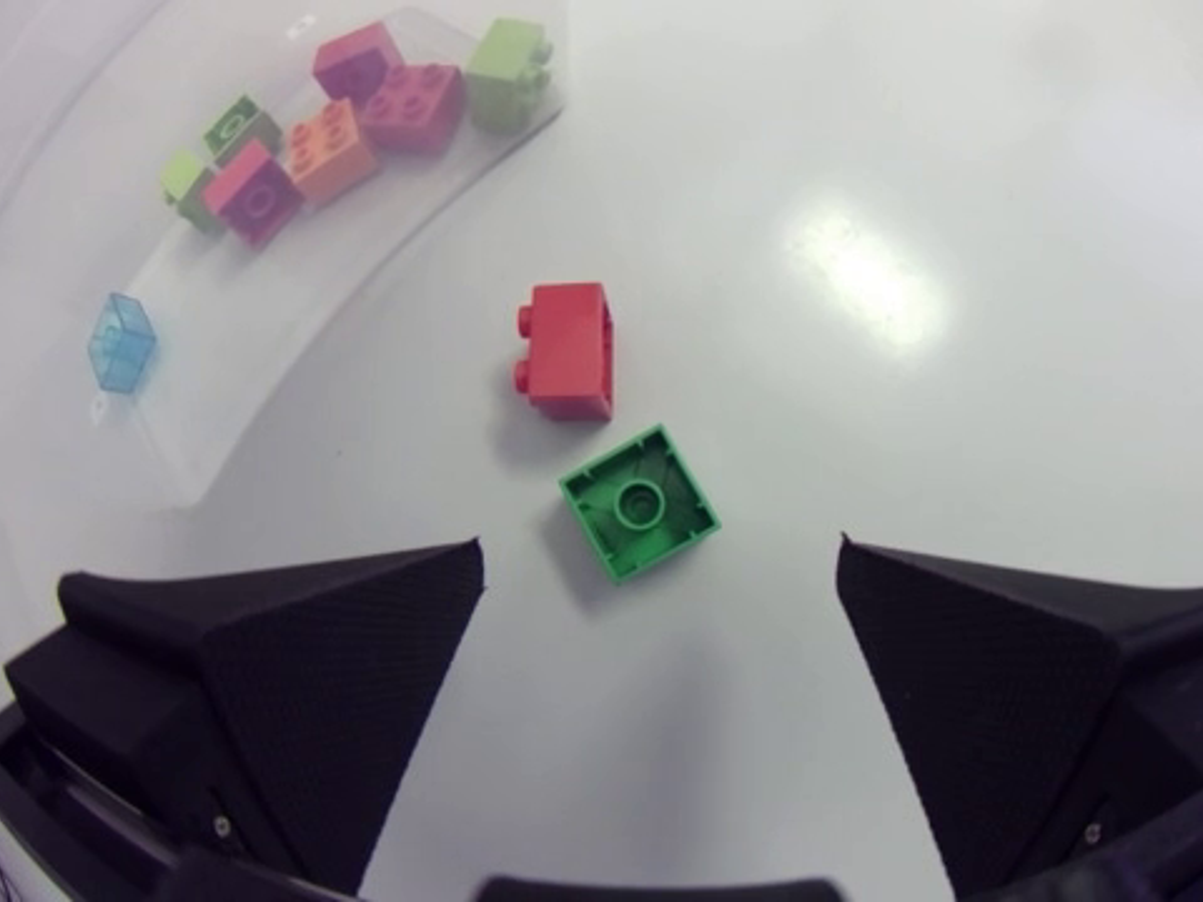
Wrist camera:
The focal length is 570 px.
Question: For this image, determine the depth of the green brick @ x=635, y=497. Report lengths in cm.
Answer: 15.3 cm.

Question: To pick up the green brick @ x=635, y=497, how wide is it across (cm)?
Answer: 3.2 cm.

